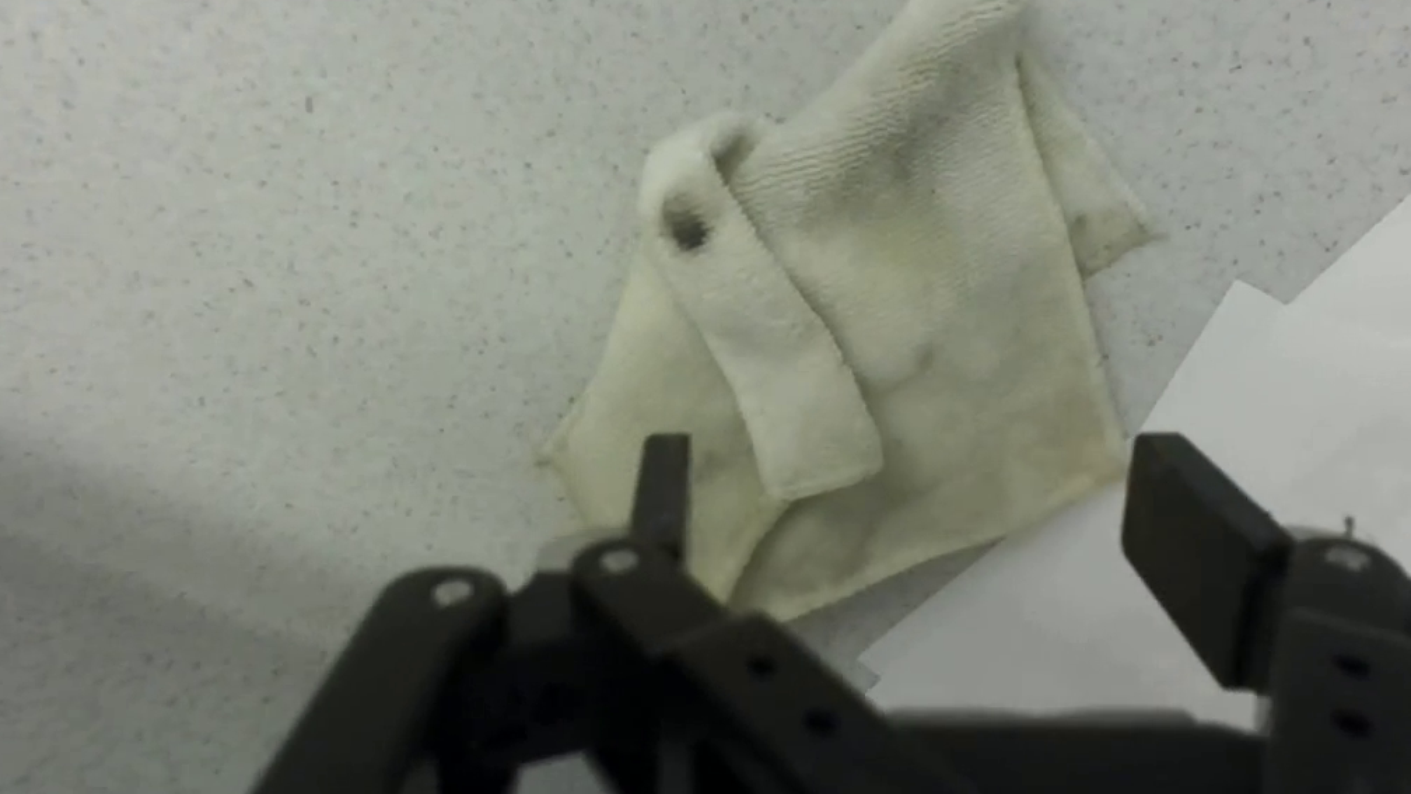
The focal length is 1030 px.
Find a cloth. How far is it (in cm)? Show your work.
Pixel: (854, 332)
Endpoints: (546, 460), (1112, 172)
Size in the image = sqrt((1112 - 546)**2 + (460 - 172)**2) = 635 px
True size ~ 19.2 cm
Distance from the camera = focal length * true size / size in the image = 1030 * 19.2 / 635 = 31.1 cm
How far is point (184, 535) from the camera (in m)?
0.353
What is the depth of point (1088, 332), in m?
0.305
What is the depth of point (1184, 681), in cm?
35.5
